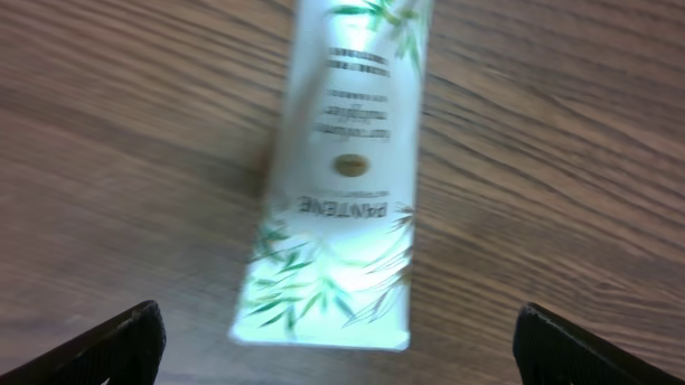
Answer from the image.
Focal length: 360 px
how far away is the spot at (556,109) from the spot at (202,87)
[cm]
About 15.6cm.
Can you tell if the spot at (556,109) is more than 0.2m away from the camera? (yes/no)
No.
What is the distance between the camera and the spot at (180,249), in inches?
About 6.3in.
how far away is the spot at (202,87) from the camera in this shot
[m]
Maybe 0.152m.
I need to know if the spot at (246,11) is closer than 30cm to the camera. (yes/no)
Yes.
